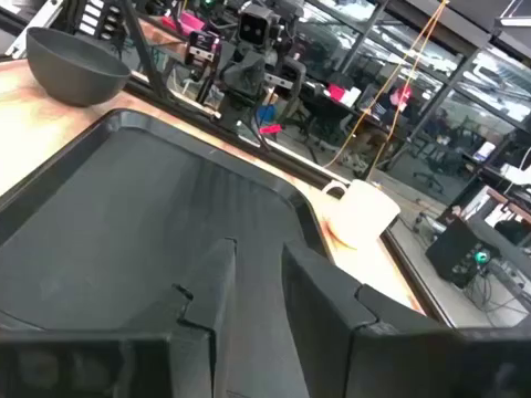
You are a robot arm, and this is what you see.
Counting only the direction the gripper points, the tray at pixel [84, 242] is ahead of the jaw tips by 187 mm.
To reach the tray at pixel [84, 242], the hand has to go left.
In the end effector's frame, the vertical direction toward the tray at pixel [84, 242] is down.
